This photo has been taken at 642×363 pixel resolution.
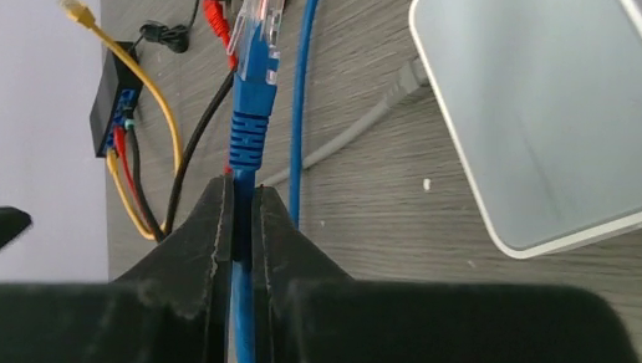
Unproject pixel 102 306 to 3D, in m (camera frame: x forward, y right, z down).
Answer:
(0.033, -0.014, 0.008)

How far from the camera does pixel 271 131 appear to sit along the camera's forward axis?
0.342 metres

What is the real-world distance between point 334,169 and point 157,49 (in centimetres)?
31.3

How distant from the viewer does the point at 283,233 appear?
0.106 meters

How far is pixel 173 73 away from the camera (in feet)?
1.581

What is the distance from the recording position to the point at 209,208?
4.72 inches

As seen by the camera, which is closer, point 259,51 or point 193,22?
point 259,51

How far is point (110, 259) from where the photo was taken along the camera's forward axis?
0.712 m

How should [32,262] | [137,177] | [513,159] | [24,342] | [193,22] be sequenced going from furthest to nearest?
[32,262] → [137,177] → [193,22] → [513,159] → [24,342]

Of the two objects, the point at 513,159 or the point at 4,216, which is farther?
the point at 4,216

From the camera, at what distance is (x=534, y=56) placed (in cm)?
17.0

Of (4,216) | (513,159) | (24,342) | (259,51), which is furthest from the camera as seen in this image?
(4,216)

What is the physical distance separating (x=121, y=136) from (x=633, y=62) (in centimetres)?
54.3

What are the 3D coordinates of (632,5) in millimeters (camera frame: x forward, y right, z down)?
(147, 81, -46)

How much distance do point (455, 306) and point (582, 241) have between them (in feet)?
0.482

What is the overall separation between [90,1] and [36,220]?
1.123 feet

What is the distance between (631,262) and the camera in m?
0.175

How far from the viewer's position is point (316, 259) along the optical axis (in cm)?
9.4

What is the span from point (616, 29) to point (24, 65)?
2.532 ft

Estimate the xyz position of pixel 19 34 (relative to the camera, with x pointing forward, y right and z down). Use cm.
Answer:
(71.6, -43.6, -21.2)

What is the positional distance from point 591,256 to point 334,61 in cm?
15.6

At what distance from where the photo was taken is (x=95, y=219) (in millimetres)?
770

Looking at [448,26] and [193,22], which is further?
[193,22]
